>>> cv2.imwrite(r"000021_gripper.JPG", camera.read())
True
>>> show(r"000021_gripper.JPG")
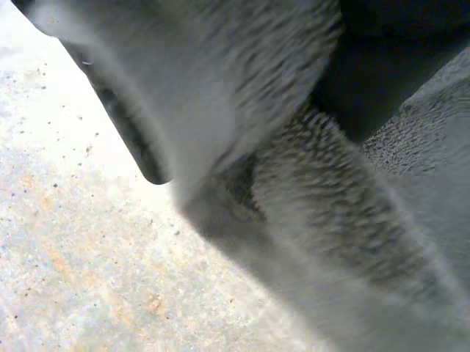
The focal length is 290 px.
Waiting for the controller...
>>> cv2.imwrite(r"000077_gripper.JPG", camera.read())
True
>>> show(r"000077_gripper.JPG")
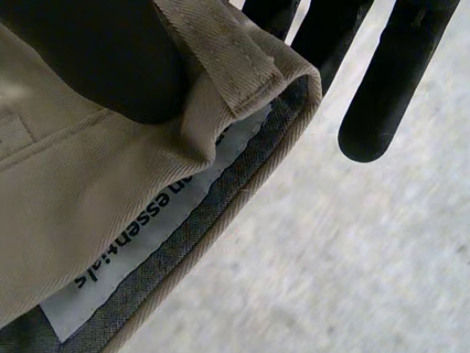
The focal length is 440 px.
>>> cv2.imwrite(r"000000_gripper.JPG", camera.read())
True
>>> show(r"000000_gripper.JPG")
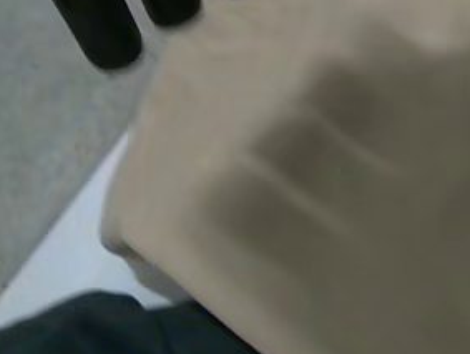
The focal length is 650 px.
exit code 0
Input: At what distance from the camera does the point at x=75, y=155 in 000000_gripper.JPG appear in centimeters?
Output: 55.8 cm
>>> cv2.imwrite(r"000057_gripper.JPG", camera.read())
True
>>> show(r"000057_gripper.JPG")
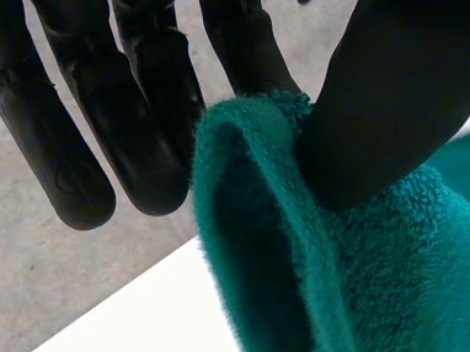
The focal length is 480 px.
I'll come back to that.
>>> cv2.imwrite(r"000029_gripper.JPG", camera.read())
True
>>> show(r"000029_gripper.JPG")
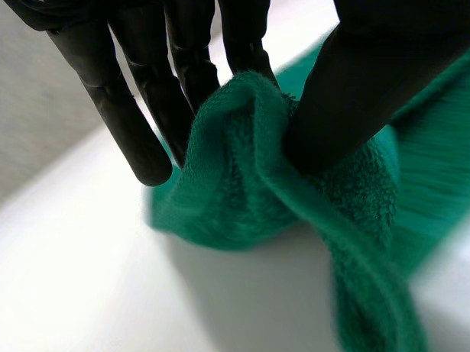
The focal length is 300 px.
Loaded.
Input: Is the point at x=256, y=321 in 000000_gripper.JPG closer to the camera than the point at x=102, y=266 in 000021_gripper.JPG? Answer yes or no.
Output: Yes
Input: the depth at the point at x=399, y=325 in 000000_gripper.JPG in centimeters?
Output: 17.8 cm
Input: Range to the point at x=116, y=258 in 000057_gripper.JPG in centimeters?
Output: 71.0 cm
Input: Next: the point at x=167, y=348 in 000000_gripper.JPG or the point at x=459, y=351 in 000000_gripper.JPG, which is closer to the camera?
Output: The point at x=459, y=351 in 000000_gripper.JPG
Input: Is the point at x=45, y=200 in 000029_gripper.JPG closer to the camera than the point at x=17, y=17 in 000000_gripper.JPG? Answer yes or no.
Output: Yes
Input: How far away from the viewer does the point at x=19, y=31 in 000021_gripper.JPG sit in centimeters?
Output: 76.2 cm
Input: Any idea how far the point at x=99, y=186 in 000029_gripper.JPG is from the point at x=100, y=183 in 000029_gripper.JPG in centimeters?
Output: 0.5 cm
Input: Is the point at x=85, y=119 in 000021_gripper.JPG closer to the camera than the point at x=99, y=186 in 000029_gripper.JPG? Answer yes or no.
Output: No
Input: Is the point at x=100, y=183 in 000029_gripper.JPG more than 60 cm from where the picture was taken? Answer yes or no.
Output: No
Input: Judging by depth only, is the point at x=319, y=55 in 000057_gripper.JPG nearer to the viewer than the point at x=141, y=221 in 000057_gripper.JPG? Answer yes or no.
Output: No
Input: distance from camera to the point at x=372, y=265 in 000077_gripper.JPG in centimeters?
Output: 74.3 cm
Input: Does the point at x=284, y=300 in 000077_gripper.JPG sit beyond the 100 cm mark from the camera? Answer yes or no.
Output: No
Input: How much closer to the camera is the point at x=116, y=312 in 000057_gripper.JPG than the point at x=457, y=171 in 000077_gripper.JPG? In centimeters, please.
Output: 15.9 cm
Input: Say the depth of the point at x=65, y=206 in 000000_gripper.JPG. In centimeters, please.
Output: 55.8 cm
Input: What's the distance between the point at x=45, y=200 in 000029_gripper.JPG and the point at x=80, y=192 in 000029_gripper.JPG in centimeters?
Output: 9.5 cm
